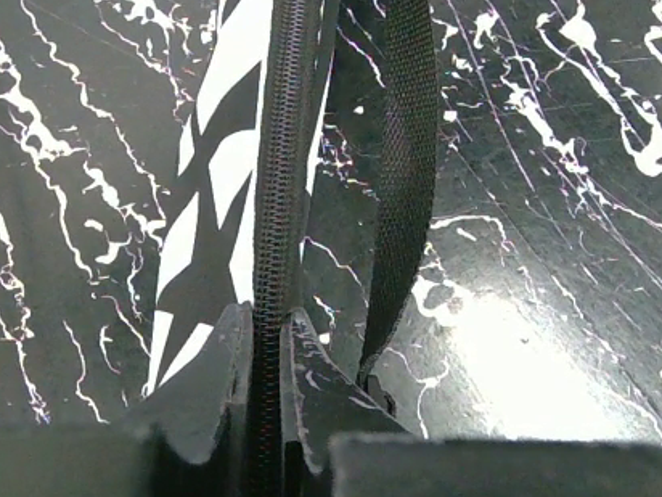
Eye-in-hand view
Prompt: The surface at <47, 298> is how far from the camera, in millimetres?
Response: ~352 millimetres

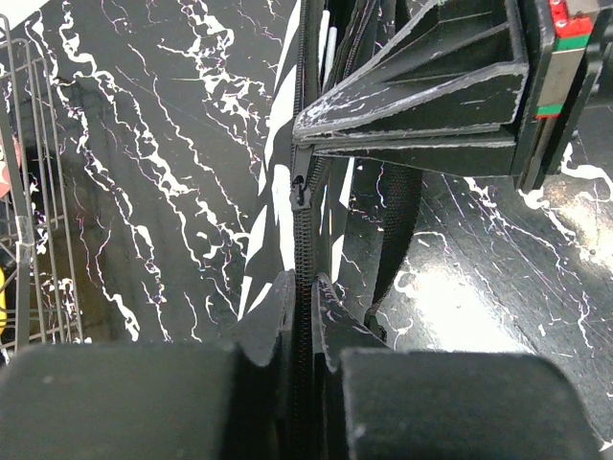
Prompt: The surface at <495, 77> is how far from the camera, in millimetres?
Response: ~108 millimetres

